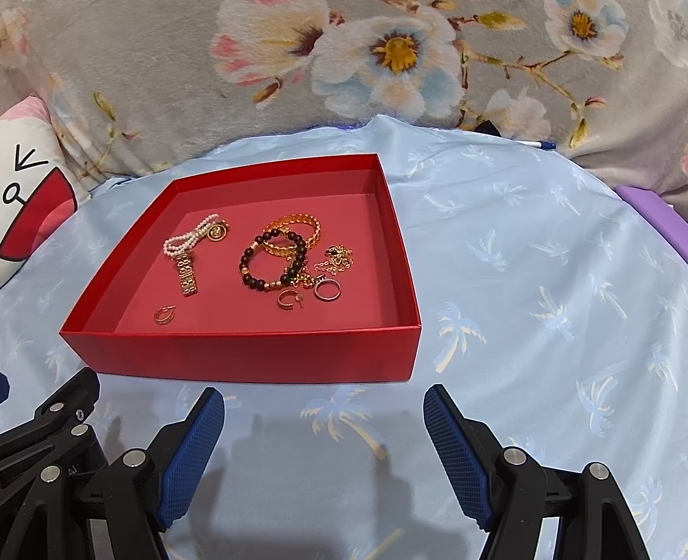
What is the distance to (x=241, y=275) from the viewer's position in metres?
0.264

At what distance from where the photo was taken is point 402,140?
1.315 feet

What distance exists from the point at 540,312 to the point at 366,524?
191 millimetres

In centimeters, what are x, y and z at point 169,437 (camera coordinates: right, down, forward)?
(-4.8, 4.3, 7.2)

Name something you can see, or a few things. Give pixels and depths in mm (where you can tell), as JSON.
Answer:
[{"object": "red tray", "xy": [239, 351], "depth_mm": 161}, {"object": "ring", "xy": [328, 289]}, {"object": "tangled gold chain", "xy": [338, 262]}, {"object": "blue palm-print bedsheet", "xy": [530, 325], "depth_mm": 206}]

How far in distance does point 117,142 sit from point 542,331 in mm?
666

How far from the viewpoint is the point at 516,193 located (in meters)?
0.327

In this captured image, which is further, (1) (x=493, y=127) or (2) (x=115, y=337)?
(1) (x=493, y=127)

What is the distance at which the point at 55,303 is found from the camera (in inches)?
10.19

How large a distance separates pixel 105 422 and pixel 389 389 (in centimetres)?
19.3

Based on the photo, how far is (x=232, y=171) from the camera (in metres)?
0.333

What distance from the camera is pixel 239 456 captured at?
0.149 metres

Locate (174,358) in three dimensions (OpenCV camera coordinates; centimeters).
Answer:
(-10.0, 4.5, 16.8)

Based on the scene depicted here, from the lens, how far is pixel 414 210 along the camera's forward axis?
32.2cm

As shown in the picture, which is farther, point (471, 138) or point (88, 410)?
point (471, 138)

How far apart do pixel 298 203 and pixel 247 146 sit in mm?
198

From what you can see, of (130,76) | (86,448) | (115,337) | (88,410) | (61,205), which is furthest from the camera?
(61,205)

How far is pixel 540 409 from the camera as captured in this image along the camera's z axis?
15.7cm
